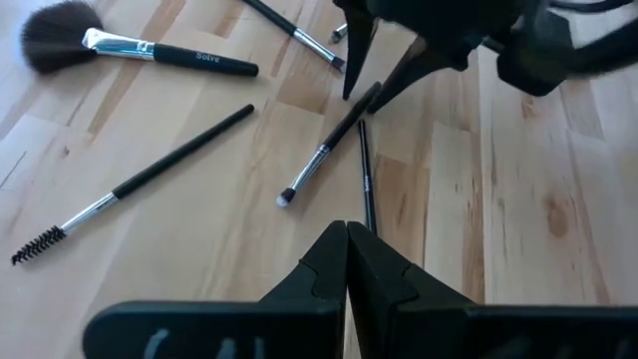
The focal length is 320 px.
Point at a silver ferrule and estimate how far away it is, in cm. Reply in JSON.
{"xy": [110, 44], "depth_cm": 21.8}
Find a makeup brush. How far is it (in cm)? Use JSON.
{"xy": [54, 234], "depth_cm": 16.7}
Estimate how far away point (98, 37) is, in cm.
21.8
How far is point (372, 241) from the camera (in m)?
0.09
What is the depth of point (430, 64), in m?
0.20
